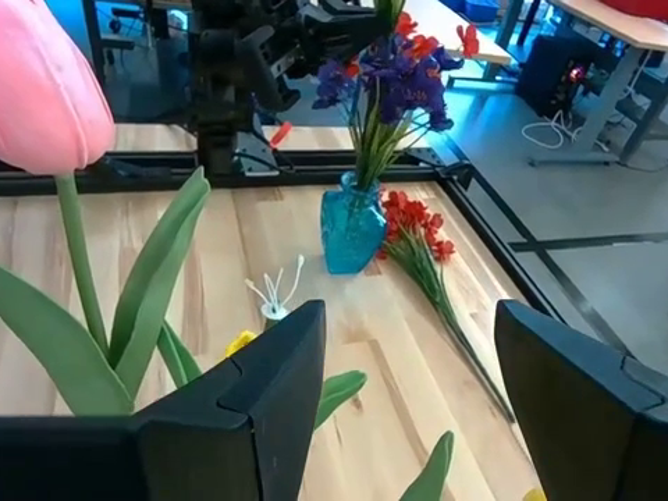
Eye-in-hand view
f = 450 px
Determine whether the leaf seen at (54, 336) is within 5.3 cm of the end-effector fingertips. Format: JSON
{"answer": false}
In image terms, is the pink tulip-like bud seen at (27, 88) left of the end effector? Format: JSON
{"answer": true}
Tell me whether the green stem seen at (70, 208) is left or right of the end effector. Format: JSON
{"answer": "left"}
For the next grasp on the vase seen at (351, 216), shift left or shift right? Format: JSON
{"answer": "left"}
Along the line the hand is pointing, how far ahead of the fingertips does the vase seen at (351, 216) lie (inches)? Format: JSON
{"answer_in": 16.0}
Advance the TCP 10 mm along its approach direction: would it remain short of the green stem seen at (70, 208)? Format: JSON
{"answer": true}
